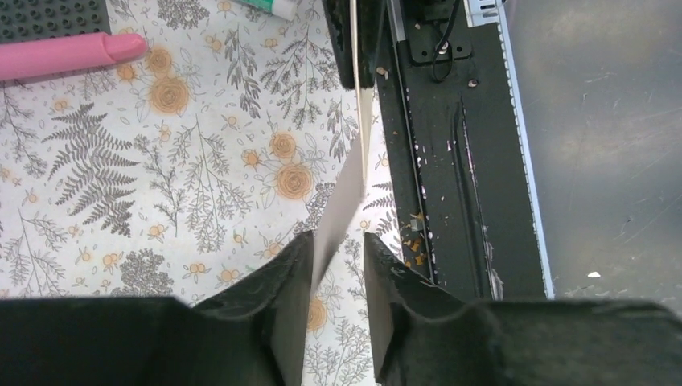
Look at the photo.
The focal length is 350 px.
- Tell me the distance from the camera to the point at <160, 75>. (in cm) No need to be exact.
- About 39 cm from the camera.
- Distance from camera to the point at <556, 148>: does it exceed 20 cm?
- Yep.
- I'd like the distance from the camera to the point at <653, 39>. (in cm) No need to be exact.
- The depth is 40 cm.
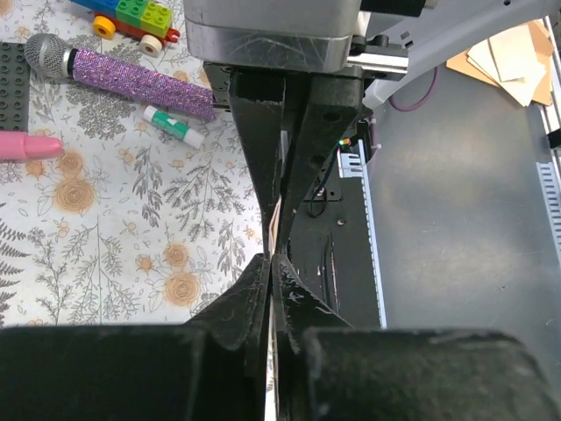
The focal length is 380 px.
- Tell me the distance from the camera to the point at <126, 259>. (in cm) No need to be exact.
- About 45 cm from the camera.
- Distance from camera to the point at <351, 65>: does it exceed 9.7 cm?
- Yep.
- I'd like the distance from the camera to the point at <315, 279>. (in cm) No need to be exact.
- The depth is 50 cm.
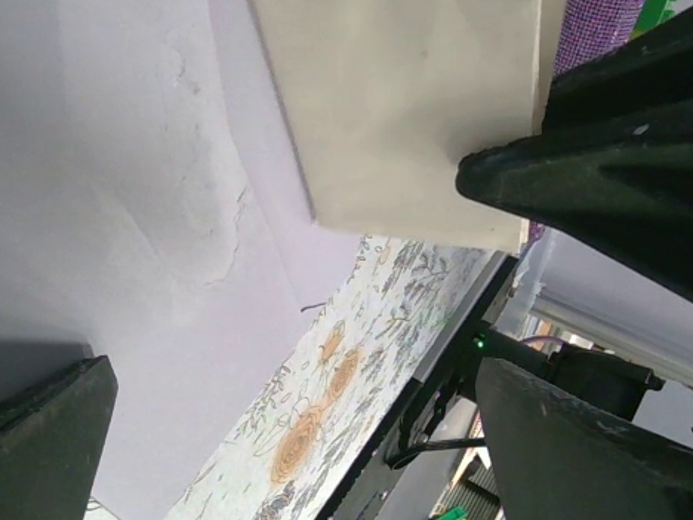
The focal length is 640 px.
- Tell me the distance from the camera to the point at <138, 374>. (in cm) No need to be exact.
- About 16 cm from the camera.
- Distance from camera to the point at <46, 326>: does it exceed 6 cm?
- Yep.
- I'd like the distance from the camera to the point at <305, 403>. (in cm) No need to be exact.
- The depth is 28 cm.
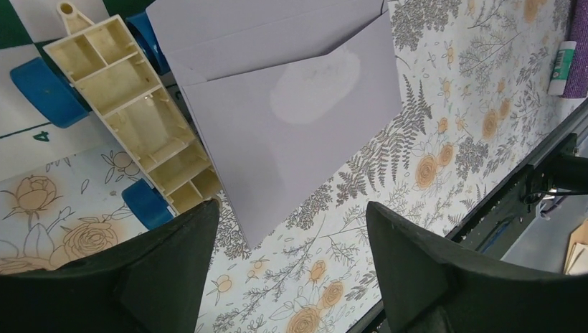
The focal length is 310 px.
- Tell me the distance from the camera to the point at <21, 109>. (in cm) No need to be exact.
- About 15 cm from the camera.
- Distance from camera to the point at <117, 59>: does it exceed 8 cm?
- Yep.
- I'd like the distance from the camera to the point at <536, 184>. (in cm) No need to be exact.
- The depth is 54 cm.
